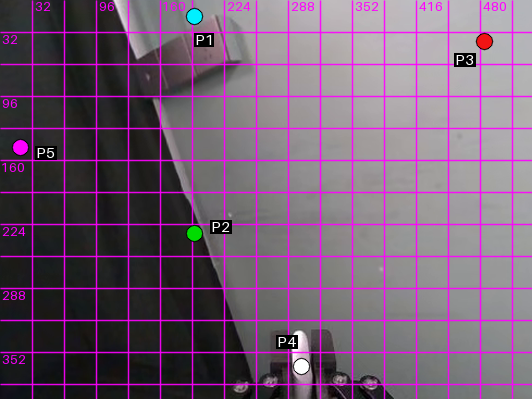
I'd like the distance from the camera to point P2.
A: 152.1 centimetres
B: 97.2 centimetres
B
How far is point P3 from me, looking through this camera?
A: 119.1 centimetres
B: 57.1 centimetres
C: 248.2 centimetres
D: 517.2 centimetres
B
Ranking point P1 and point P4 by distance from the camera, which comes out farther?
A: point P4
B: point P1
B
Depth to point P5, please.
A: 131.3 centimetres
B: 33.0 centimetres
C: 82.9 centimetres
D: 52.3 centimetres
C
